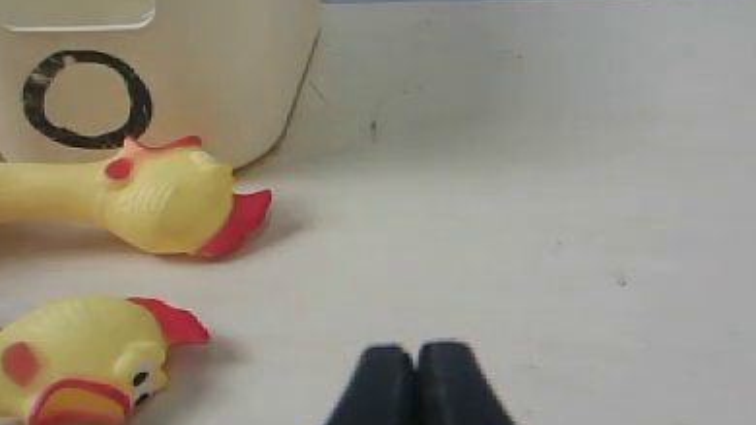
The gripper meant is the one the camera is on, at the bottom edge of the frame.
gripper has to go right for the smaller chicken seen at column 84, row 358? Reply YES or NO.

NO

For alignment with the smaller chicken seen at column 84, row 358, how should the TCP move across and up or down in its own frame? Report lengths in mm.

left: 115 millimeters, down: 114 millimeters

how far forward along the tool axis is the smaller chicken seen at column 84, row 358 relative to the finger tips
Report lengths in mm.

195 millimeters

